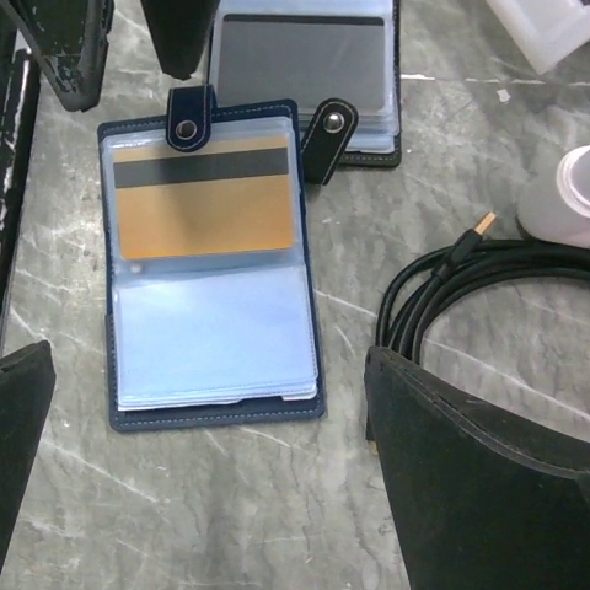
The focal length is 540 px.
Q1. Could a hand that only just wraps around the card holder at 210,325 manage to wrap around the gold credit card at 203,202?
A1. Yes

Q2. Cutting the print down the middle and keeping only the right piece, would you still have most of the gold credit card at 203,202?
A2. No

Q3. Suppose you set the gold credit card at 203,202 and the card holder at 210,325 one over the other. Which one could fully conceal the other beneath it, the card holder at 210,325 or the gold credit card at 203,202?
A3. The card holder

